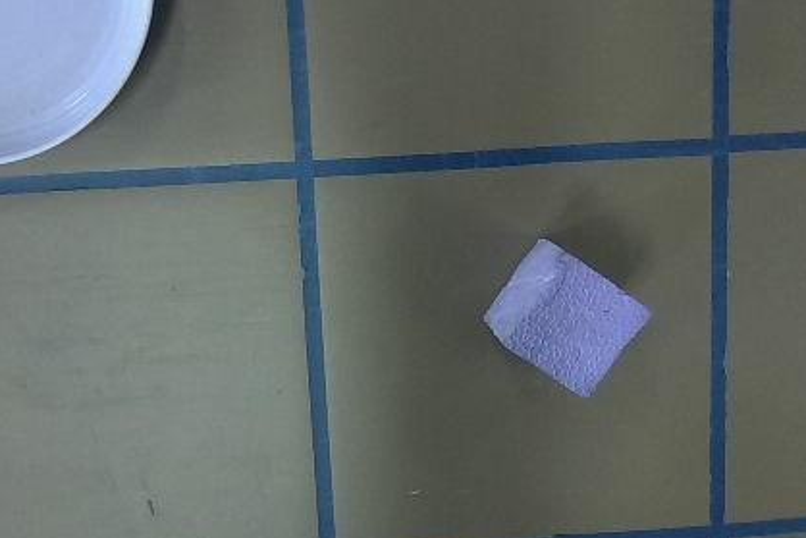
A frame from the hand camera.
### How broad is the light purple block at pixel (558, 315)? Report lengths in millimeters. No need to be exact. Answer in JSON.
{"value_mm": 73}

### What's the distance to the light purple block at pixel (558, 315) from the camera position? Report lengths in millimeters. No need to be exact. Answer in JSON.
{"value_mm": 462}

